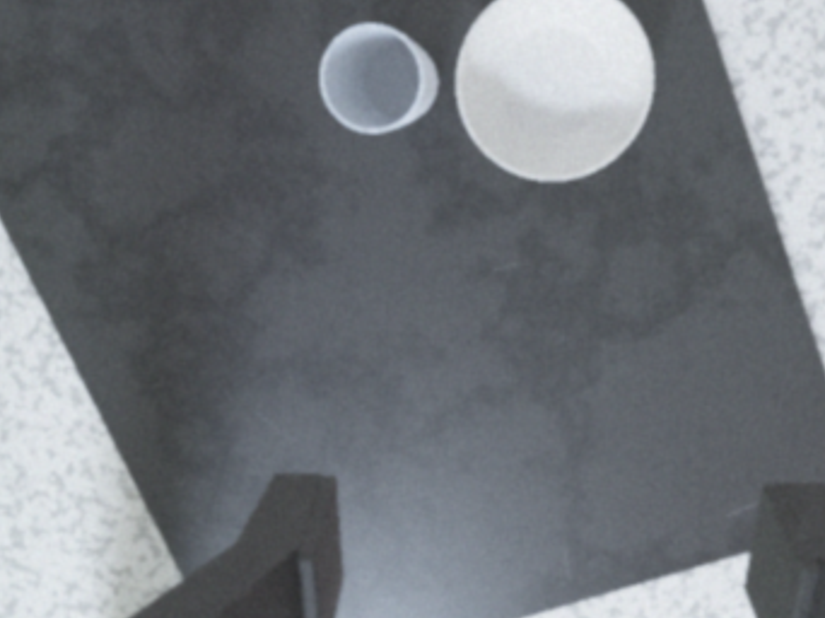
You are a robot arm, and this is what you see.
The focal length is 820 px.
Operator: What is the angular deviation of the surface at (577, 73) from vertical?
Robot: Roughly 90°.
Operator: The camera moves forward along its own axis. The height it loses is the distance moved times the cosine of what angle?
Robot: Roughly 17°.
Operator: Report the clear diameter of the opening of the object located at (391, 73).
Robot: Roughly 3.7 centimetres.
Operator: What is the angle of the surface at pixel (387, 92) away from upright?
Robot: Roughly 89°.
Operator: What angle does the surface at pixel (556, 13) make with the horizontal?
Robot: Roughly 39°.
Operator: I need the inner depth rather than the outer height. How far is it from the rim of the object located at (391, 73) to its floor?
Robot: Roughly 6.6 centimetres.
